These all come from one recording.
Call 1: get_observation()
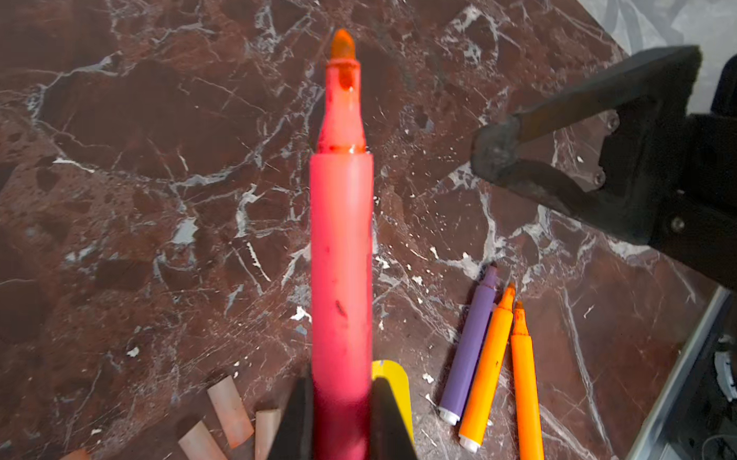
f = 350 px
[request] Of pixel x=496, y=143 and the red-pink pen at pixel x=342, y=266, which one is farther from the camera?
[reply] Pixel x=496, y=143 sits farther back.
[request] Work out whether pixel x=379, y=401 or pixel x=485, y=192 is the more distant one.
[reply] That would be pixel x=485, y=192.
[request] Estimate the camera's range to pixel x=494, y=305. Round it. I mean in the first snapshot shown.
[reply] I'd say 31 cm.
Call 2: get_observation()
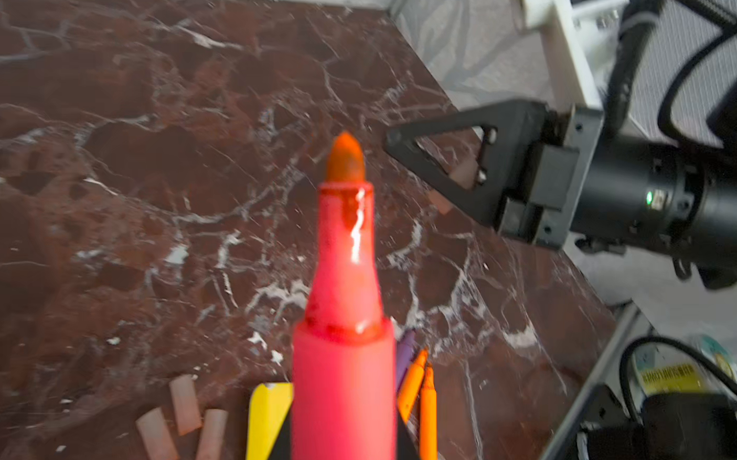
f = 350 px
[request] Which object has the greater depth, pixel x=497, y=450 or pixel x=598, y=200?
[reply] Pixel x=497, y=450, it's more distant.
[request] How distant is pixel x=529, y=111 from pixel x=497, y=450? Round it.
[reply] Straight line: 34 cm.
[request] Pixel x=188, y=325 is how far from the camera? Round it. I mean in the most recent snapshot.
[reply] Roughly 29 cm from the viewpoint.
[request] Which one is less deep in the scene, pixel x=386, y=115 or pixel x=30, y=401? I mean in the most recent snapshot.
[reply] The nearer one is pixel x=30, y=401.
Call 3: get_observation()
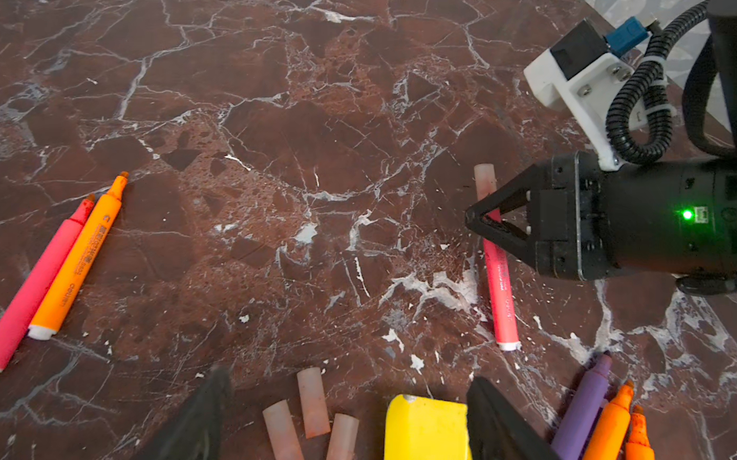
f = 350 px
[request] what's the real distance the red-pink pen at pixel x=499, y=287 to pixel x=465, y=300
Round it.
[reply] Close to 3 cm.
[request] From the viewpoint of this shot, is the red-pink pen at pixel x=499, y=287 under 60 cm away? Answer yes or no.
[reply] Yes
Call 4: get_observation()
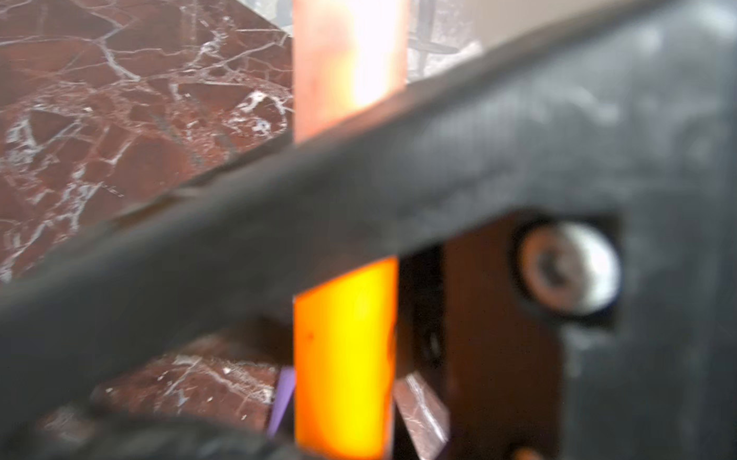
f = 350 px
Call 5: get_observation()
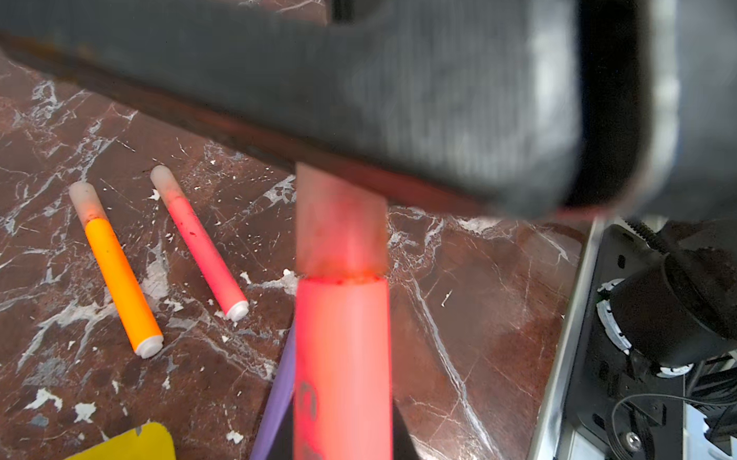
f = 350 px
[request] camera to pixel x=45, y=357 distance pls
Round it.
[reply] 20 cm, roughly.
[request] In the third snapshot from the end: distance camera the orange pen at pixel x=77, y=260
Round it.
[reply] 23 cm or so.
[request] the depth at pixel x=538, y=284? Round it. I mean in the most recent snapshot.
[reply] That's 32 cm.
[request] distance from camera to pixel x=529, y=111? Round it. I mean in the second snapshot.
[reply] Looks like 18 cm.
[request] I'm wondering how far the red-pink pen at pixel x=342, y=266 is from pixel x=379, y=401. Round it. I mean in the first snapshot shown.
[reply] It's about 3 cm.
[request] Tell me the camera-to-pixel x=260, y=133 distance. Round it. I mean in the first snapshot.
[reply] Close to 29 cm.
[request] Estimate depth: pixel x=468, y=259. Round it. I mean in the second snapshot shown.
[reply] The camera is 50 cm from pixel x=468, y=259.
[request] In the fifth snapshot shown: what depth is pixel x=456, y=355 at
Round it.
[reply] 26 cm.
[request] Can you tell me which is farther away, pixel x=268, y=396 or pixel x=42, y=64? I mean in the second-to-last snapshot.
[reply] Pixel x=42, y=64 is further.
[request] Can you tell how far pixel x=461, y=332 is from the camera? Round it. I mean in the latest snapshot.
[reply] Looks like 28 cm.
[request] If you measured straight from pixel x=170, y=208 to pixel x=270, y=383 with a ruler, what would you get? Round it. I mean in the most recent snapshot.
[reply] About 14 cm, straight-line.
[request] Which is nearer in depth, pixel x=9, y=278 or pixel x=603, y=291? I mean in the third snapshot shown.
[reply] Pretty sure it's pixel x=9, y=278.
